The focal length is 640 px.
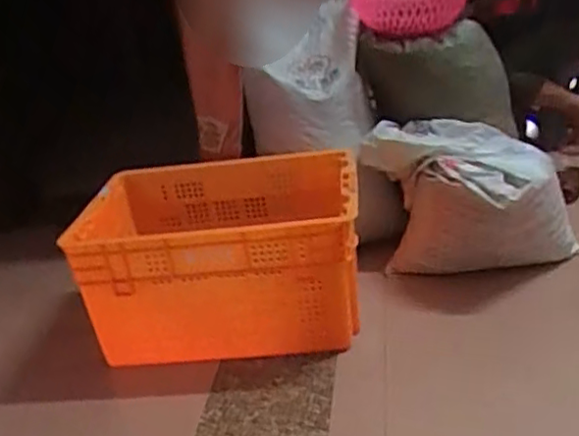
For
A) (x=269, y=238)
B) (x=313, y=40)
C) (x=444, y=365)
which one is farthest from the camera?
(x=313, y=40)

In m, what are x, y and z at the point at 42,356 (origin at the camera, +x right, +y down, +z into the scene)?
(-0.684, 0.385, 1.794)

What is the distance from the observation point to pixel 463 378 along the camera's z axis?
4.348ft

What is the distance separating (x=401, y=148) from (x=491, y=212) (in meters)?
0.261

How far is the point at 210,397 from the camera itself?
4.184 feet

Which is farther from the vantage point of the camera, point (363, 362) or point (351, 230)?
point (363, 362)

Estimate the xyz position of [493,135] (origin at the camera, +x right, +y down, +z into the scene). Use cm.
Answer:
(49.1, -20.0, 154.7)

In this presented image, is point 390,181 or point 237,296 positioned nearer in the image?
point 237,296

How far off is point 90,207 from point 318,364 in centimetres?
59.0

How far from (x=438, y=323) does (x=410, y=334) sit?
0.075 m

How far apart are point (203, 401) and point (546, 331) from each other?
0.760 m

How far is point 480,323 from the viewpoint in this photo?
141.3 cm

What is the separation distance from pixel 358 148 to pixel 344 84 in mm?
239

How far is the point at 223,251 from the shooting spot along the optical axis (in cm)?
124.1

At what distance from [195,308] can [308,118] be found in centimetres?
52.0

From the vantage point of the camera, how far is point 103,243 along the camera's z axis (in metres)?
1.244

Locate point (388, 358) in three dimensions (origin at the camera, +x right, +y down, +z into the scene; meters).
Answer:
(0.221, 0.315, 1.438)

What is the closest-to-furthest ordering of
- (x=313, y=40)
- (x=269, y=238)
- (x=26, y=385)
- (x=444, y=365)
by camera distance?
(x=269, y=238), (x=444, y=365), (x=313, y=40), (x=26, y=385)

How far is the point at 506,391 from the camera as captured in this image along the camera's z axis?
1.370 meters

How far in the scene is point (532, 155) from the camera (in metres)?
1.577

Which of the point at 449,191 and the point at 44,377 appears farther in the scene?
the point at 44,377

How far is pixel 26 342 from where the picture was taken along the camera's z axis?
5.949 feet

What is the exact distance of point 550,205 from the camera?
147.9 centimetres
